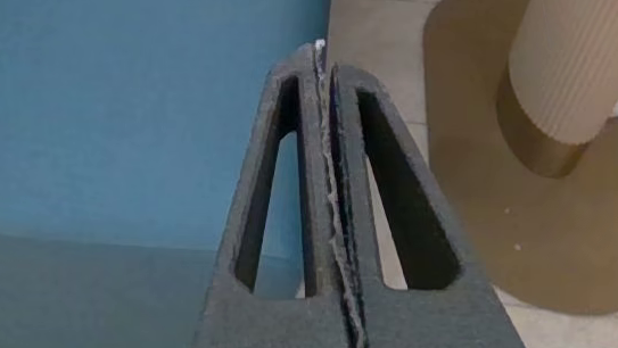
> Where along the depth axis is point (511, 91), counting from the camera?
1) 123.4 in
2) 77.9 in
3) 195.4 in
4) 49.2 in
4
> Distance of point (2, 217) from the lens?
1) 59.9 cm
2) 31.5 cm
1
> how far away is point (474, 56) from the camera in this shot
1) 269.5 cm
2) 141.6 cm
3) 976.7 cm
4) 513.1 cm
2
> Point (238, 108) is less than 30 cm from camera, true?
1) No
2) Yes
1
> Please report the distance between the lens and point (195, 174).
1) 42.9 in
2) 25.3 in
2
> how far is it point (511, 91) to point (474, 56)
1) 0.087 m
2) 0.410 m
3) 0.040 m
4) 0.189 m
4
